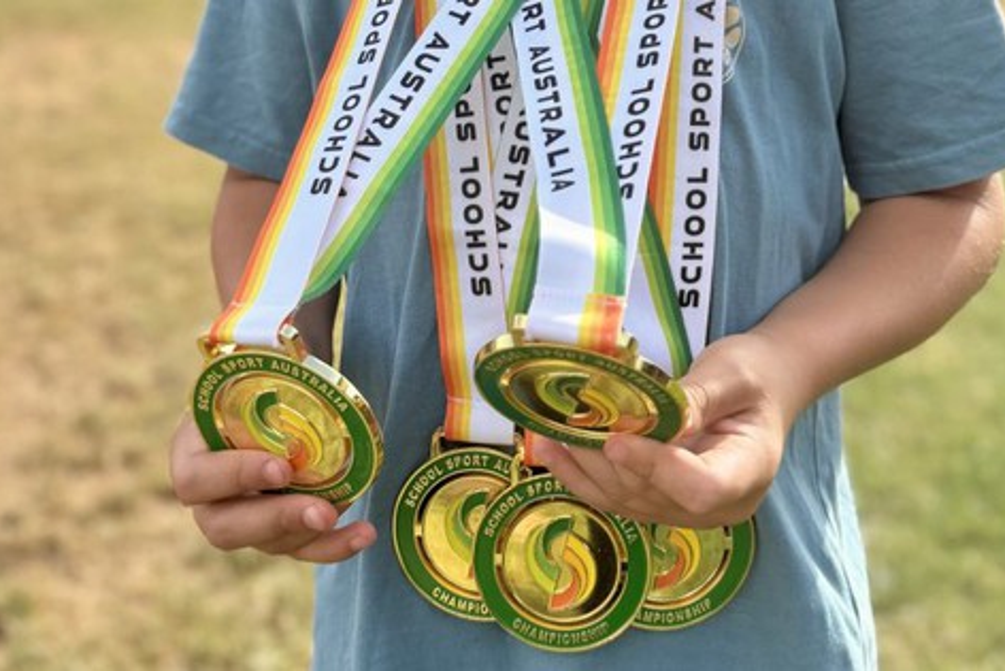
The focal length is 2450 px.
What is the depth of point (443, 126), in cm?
93.6
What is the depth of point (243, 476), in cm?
87.8
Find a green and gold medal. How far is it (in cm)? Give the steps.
Location: (558, 567)
Endpoints: (486, 512), (633, 620)
Size in pixels = √((633 − 486)² + (620 − 512)²) = 182 px
Physical size ≈ 6.9 cm
Distance from the camera = focal length × physical size ÷ size in pixels = 2450 × 6.9 ÷ 182 = 92.9 cm
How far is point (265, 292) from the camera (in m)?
0.878
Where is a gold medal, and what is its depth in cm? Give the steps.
Location: (580, 390)
Endpoints: (475, 369), (686, 412)
Size in pixels = √((686 − 475)² + (412 − 369)²) = 215 px
Physical size ≈ 6.9 cm
Distance from the camera = focal length × physical size ÷ size in pixels = 2450 × 6.9 ÷ 215 = 78.6 cm
